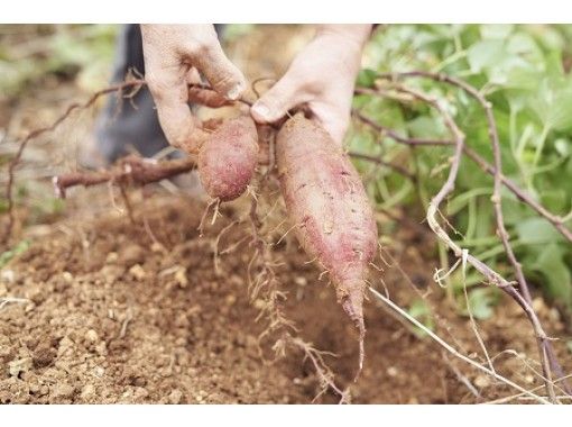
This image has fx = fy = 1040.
Q1. What is the distance between the purple-skinned sweet potato located at (328, 208) and the dark trousers located at (132, 114), measured point to point?
A1. approx 0.51 m

Q2. Looking at the picture, what's the actual width of the purple-skinned sweet potato located at (328, 208)?
A2. 0.08 m

Q3. Do you think the purple-skinned sweet potato located at (328, 208) or the dark trousers is closer to the camera?
A3. The purple-skinned sweet potato is nearer the lens.

Q4. Looking at this picture, how long is the purple-skinned sweet potato located at (328, 208)?
A4. That's around 0.25 m.

